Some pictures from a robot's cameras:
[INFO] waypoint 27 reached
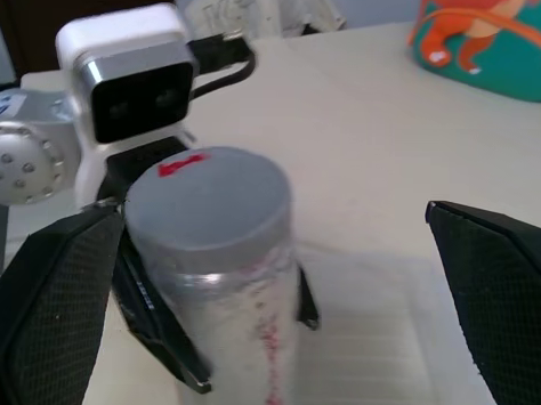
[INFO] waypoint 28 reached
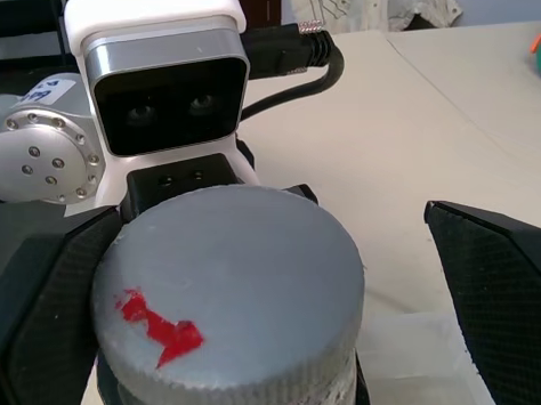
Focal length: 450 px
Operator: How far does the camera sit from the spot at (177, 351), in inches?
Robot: 2.6
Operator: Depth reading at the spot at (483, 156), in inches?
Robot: 16.4
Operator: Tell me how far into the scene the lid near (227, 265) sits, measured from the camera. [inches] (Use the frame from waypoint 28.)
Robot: 3.1
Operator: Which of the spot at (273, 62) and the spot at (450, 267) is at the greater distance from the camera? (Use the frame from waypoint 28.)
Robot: spot at (273, 62)
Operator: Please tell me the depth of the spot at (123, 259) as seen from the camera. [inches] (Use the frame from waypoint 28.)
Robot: 3.2
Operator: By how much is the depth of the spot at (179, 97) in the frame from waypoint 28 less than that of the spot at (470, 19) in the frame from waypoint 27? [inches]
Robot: 17.0
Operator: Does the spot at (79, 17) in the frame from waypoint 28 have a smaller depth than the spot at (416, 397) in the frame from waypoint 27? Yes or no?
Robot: yes
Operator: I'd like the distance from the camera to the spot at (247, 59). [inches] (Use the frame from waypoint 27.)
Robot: 8.7
